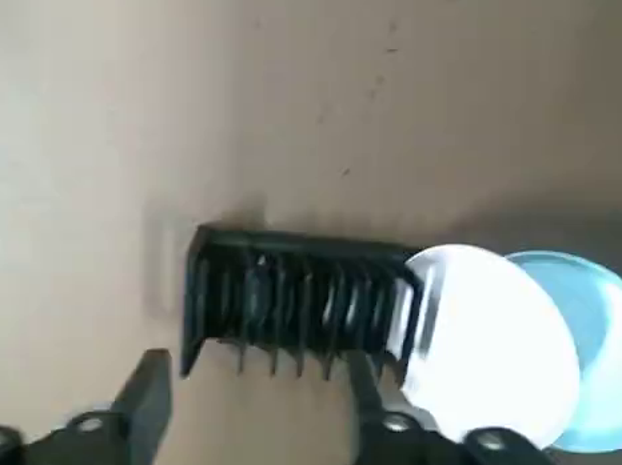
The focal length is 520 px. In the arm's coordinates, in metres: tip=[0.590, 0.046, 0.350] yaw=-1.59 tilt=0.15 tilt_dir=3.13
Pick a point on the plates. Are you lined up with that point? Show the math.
Plates: pixel (526, 348)
Spot straight below the gripper: (278, 152)
Error right in the picture: about 0.213 m
Error up in the picture: about -0.157 m
Picture right, in the arm's axes = (cos(yaw), sin(yaw)) = (cos(-1.59), sin(-1.59)) = (-0.019, -1.000)
Picture up, in the arm's axes = (-sin(yaw), cos(yaw)) = (1.000, -0.019)
Move = error right * picture right + error up * picture up = 0.213 * (-0.019, -1.000) + (-0.157) * (1.000, -0.019) = (-0.161, -0.210) m
Goal = tip + move = (0.590, 0.046) + (-0.161, -0.210) = (0.429, -0.164) m
Length of the move = sqrt((-0.161)^2 + (-0.210)^2) = 0.265 m
Lined up (within 0.02 m)? 0.265 >= 0.02, so no
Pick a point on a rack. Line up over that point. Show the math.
Rack: pixel (294, 297)
Spot straight below the gripper: (278, 152)
Error right in the picture: about 0.012 m
Error up in the picture: about -0.130 m
Picture right, in the arm's axes = (cos(yaw), sin(yaw)) = (cos(-1.59), sin(-1.59)) = (-0.019, -1.000)
Picture up, in the arm's axes = (-sin(yaw), cos(yaw)) = (1.000, -0.019)
Move = error right * picture right + error up * picture up = 0.012 * (-0.019, -1.000) + (-0.130) * (1.000, -0.019) = (-0.130, -0.010) m
Goal = tip + move = (0.590, 0.046) + (-0.130, -0.010) = (0.460, 0.036) m
Length of the move = sqrt((-0.130)^2 + (-0.010)^2) = 0.130 m
Already lined up (within 0.02 m)? 0.130 >= 0.02, so no
